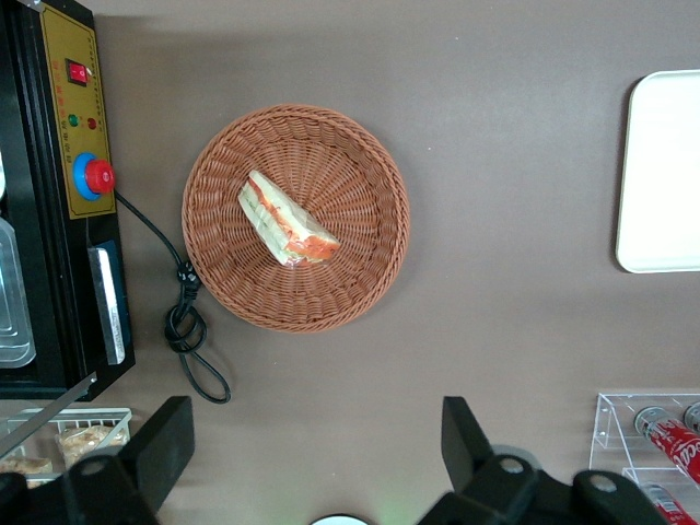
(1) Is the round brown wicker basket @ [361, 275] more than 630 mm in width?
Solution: No
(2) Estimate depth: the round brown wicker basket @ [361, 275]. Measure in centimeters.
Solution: 59.0 cm
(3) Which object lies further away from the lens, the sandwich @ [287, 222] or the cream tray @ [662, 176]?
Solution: The cream tray
